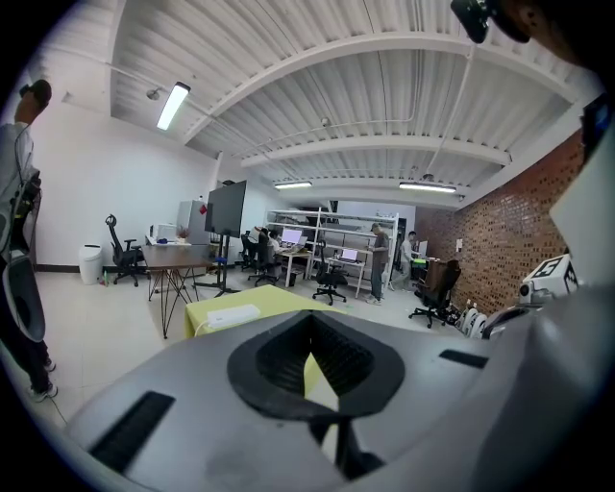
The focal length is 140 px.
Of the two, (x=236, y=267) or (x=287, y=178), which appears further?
(x=287, y=178)

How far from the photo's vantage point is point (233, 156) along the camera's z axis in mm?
3067

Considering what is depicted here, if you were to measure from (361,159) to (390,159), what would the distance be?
0.58 m

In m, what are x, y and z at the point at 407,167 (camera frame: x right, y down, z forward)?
(2.083, -1.571, 2.479)

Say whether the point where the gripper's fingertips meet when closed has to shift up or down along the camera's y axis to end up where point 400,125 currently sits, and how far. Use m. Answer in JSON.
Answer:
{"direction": "up", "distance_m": 1.693}

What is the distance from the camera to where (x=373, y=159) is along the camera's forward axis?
2.53m

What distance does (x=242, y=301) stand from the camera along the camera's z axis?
692 millimetres

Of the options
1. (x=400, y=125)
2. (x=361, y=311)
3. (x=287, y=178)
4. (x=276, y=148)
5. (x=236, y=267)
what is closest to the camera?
(x=400, y=125)

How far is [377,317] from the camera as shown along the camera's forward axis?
2.05 metres

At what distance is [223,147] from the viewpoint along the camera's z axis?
2692mm

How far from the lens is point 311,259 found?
3.69 meters

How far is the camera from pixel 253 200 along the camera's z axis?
4.03m

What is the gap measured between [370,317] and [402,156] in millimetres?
2894

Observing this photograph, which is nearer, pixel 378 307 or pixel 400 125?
pixel 400 125

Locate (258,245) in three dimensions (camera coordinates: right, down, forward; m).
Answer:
(-0.991, 0.051, 2.802)

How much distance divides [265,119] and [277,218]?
3416 mm

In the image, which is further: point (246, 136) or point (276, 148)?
point (276, 148)

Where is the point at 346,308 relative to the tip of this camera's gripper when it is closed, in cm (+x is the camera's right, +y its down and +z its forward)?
(64.6, 107.0, 218.9)

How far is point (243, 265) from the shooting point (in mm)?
3781

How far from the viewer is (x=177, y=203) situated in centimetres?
230.3

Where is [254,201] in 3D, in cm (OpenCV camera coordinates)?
(-158.7, -123.5, 407.0)

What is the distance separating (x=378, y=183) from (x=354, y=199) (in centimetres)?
80.9

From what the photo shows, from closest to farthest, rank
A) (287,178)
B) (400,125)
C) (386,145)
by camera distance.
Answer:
(400,125) → (386,145) → (287,178)

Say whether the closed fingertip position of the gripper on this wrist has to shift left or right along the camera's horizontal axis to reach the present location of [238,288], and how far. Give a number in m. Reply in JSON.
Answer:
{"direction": "left", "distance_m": 1.246}

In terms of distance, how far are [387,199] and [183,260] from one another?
4.20 meters

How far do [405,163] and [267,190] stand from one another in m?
3.92

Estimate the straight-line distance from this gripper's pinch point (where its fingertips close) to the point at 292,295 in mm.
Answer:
849
